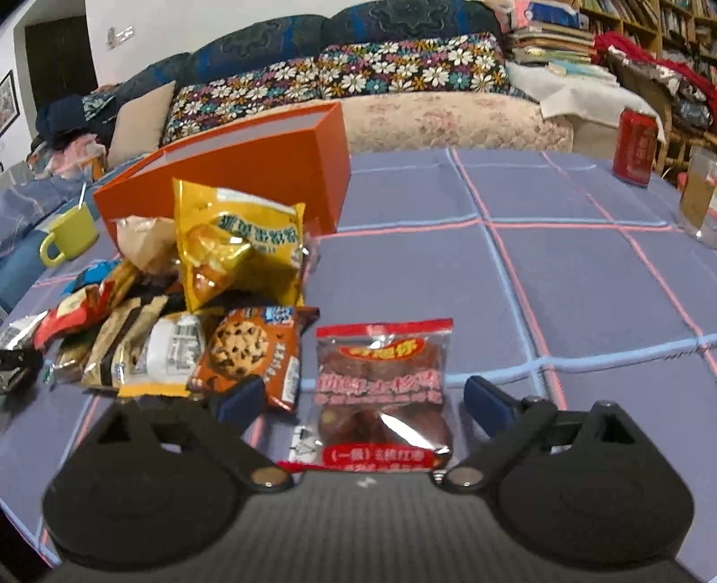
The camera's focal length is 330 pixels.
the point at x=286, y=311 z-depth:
20.0 cm.
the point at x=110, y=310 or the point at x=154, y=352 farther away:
The point at x=110, y=310.
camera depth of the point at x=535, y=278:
22.6 cm.
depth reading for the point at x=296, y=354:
18.4 cm.
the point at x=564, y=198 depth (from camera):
32.1 cm.
